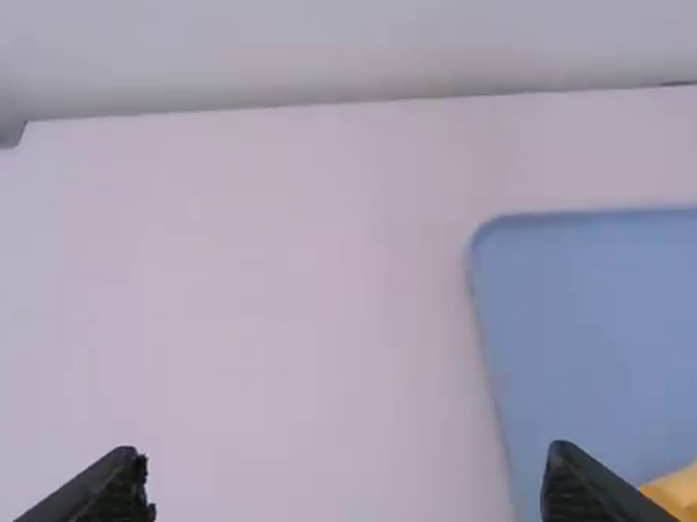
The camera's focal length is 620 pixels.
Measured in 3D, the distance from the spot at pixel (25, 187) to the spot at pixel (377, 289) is 267 millimetres.
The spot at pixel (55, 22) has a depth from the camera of 445 millimetres.
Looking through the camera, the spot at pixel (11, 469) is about 316 millimetres away.
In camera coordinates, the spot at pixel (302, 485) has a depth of 311 millimetres.
